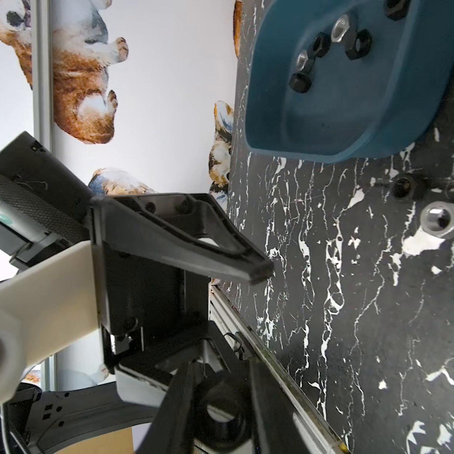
Which of the black nut at 356,40 or the silver nut at 444,216 survives longer if the picture is cropped downward from its top?
=> the silver nut
Which direction, right or left, should a viewer glance to move from the silver nut at 444,216 over to the black nut at 356,40 in this picture?
=> left
If you extend the line from the silver nut at 444,216 through the black nut at 356,40 beyond the black nut at 356,40, does it keep heading right or left horizontally?
=> left
Trimming the picture strip by strip from its bottom, does the silver nut at 444,216 survive longer than the black nut at 356,40?
=> no
